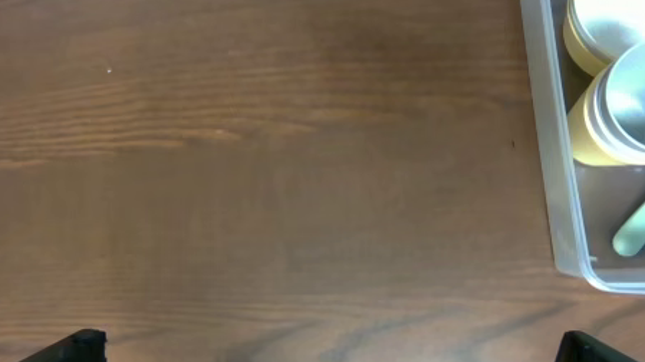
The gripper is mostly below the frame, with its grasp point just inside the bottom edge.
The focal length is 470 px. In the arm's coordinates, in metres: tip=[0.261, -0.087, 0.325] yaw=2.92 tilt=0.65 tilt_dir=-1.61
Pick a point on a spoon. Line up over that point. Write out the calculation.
Spoon: pixel (638, 229)
Going straight down, the gripper lands at: (369, 295)
Offset right in the picture ≈ 0.227 m
Offset up in the picture ≈ 0.058 m
Picture right, in the arm's axes = (cos(yaw), sin(yaw)) = (cos(2.92), sin(2.92)) = (-0.976, 0.220)
Picture up, in the arm's axes = (-sin(yaw), cos(yaw)) = (-0.220, -0.976)
Move = offset right * picture right + offset up * picture up = 0.227 * (-0.976, 0.220) + 0.058 * (-0.220, -0.976) = (-0.234, -0.007) m
Target = tip + move = (0.261, -0.087) + (-0.234, -0.007) = (0.027, -0.094) m
Distance to move = sqrt((-0.234)^2 + (-0.007)^2) = 0.234 m
Lined up before moving (within 0.02 m)? 0.234 >= 0.02, so no
